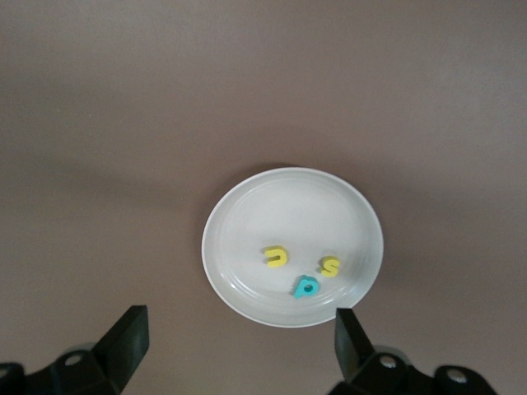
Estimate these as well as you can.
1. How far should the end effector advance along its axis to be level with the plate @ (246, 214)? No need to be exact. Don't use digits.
one hundred ninety-five millimetres
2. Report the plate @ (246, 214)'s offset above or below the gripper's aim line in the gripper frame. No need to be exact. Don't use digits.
twenty millimetres up
